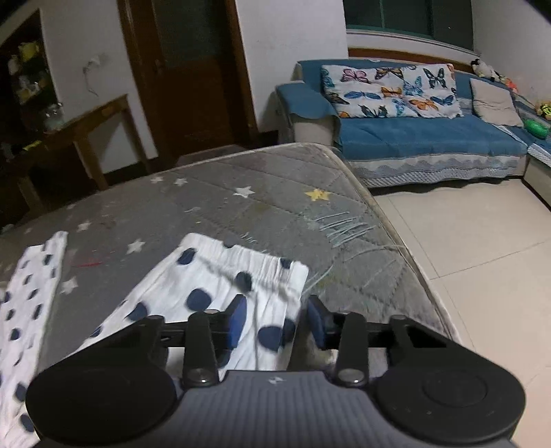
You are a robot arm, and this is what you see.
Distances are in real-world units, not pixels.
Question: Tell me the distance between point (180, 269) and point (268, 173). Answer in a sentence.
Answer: My estimate is 0.171 metres.

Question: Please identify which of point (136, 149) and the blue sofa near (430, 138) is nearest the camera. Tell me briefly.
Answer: Should be the blue sofa near (430, 138).

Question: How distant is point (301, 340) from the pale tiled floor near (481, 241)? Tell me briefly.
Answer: Looks like 1.319 metres.

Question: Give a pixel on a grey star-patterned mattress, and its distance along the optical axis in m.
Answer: (261, 186), 0.292 metres

